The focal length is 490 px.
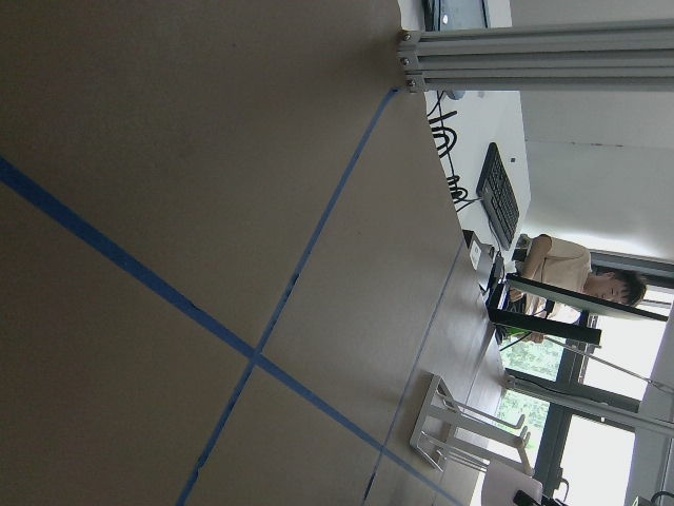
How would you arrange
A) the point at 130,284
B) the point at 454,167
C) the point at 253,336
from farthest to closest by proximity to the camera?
the point at 454,167
the point at 253,336
the point at 130,284

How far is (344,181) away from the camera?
0.52 m

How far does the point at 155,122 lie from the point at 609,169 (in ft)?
8.13

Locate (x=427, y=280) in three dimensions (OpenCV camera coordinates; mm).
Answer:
(143, 40, 782)

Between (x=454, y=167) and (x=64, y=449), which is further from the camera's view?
(x=454, y=167)

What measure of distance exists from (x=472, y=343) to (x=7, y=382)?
95.2cm

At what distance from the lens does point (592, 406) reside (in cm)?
135.4

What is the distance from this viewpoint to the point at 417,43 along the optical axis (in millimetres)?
548

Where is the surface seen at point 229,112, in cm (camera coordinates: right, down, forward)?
(-8.2, -10.8, 36.9)

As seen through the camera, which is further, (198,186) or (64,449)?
(198,186)

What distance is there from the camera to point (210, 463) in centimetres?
41.9

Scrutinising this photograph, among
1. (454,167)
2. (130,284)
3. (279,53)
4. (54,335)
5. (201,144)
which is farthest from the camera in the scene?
(454,167)

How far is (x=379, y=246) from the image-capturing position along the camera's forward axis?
2.023 ft

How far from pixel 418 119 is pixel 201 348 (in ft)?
1.39

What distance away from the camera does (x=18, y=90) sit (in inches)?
9.74

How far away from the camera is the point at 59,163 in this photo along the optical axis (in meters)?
0.27

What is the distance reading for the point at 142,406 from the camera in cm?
34.8

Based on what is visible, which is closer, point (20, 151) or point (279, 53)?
point (20, 151)

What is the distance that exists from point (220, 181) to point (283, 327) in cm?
16.6

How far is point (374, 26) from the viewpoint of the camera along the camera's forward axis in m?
0.52

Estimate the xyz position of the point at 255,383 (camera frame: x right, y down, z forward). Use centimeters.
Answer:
(-7.6, 11.8, 45.3)

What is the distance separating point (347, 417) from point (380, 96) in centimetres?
39.4

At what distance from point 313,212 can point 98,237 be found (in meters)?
0.22
